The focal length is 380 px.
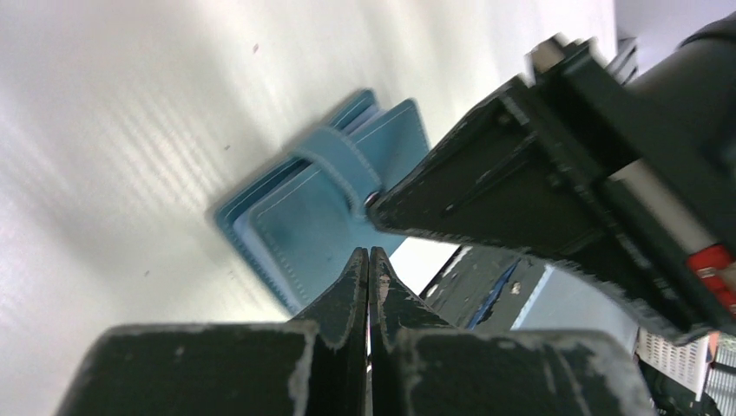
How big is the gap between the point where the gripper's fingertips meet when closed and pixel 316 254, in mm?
27

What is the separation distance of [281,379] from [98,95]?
13.1cm

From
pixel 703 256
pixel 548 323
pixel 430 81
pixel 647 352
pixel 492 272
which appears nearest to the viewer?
pixel 703 256

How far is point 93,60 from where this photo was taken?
4.67 inches

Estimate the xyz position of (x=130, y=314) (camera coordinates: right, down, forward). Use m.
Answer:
(-0.087, 0.038, 0.134)

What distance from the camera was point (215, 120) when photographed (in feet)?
0.480

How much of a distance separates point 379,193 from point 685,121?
0.375ft

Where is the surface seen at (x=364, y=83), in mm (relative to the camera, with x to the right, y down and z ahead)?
(-5, -66, 196)

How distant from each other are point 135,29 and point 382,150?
0.107 m

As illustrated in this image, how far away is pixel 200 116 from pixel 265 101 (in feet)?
0.093

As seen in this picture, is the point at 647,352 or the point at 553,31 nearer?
the point at 553,31

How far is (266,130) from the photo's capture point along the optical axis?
6.37 inches

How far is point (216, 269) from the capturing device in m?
0.153

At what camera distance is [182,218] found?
5.60 inches

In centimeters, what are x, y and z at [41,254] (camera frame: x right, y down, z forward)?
(-10.3, 1.4, 11.5)

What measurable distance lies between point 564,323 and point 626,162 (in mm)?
385

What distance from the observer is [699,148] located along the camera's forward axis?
0.346 ft

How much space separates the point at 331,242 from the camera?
16.8 centimetres

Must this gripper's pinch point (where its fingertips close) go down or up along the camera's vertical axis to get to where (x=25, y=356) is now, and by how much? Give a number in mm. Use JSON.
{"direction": "down", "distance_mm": 27}

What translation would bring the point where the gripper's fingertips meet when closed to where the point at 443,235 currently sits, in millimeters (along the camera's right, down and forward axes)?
(30, -8, 5)

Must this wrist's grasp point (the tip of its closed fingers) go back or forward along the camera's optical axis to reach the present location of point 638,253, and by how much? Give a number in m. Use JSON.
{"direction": "back", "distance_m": 0.040}

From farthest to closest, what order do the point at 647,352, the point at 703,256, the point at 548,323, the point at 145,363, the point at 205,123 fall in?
the point at 647,352 → the point at 548,323 → the point at 205,123 → the point at 703,256 → the point at 145,363

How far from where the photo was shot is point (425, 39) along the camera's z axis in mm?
225

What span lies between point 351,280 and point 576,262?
74mm

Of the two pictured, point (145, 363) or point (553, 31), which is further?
point (553, 31)

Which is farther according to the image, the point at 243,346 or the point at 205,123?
the point at 205,123

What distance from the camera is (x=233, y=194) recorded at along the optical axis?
0.155 metres
